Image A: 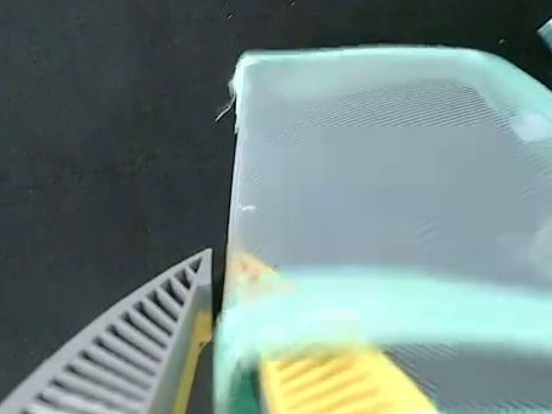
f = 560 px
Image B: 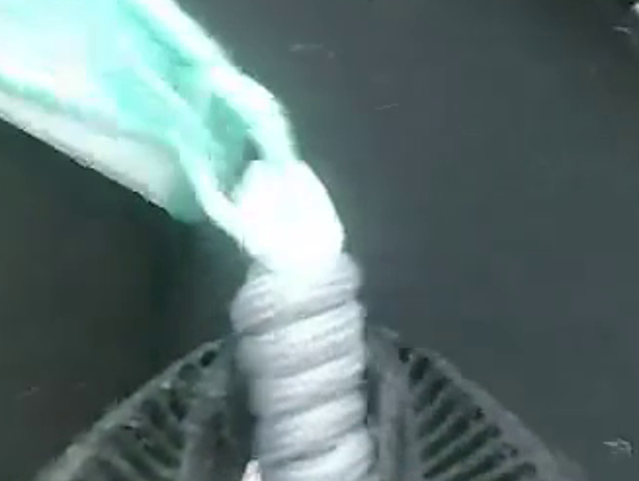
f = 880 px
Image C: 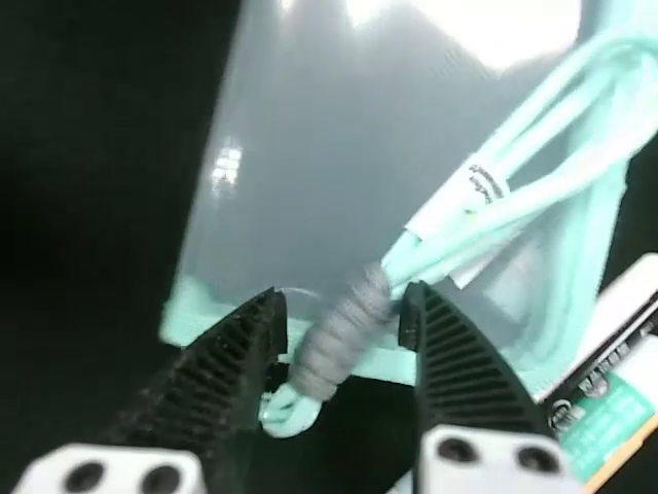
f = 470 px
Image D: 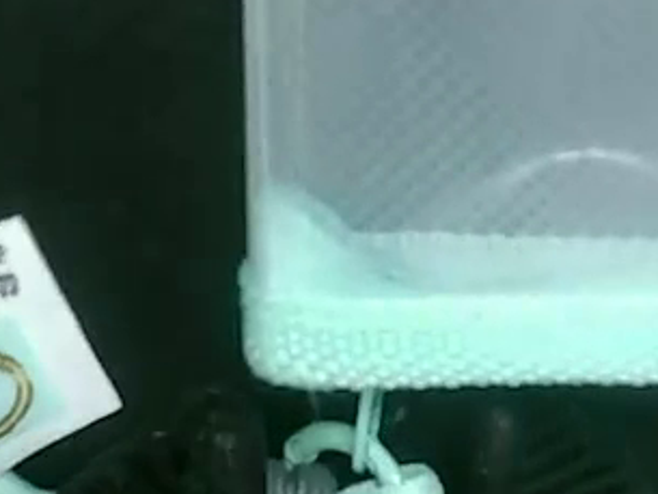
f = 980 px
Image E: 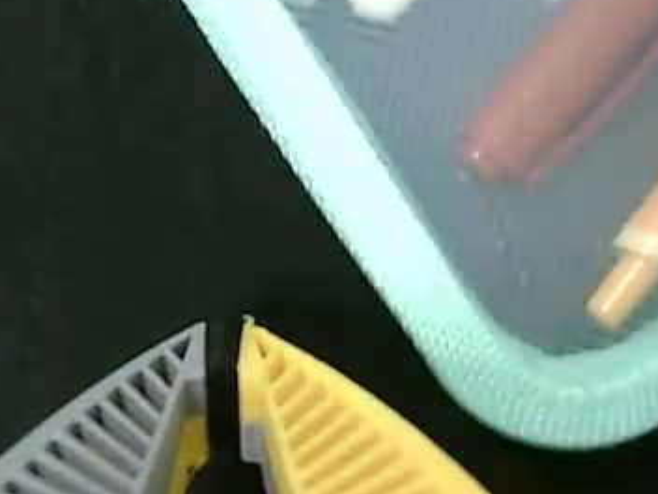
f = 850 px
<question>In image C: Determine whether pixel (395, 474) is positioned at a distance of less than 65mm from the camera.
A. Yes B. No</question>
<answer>B.</answer>
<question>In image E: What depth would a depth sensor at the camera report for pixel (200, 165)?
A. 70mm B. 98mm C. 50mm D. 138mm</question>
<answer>D.</answer>
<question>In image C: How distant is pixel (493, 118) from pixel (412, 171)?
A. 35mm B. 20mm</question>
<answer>A.</answer>
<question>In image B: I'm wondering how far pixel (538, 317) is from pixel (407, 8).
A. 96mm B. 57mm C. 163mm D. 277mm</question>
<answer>C.</answer>
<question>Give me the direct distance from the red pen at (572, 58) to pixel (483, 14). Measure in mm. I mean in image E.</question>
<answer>16mm</answer>
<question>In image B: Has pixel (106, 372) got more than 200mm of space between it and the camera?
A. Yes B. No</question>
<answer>A.</answer>
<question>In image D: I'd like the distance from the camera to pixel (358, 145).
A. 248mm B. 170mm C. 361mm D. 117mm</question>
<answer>D.</answer>
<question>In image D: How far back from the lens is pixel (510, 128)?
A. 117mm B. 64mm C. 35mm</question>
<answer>A.</answer>
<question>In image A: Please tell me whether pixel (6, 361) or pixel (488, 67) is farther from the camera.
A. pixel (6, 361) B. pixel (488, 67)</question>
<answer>A.</answer>
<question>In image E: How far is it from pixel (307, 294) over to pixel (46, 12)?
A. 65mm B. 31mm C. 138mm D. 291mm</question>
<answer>A.</answer>
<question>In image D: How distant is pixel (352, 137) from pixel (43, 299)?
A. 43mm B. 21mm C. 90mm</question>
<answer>A.</answer>
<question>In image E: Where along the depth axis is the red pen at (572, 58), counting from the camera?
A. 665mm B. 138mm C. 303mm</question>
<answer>B.</answer>
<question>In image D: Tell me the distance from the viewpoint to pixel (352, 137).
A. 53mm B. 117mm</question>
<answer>B.</answer>
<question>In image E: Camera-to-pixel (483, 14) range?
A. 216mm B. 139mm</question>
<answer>B.</answer>
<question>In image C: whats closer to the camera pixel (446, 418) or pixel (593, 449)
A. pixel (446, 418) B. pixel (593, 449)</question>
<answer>A.</answer>
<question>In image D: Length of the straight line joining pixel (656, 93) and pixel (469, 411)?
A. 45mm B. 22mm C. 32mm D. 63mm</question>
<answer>A.</answer>
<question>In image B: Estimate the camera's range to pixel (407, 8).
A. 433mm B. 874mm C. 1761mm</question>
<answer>A.</answer>
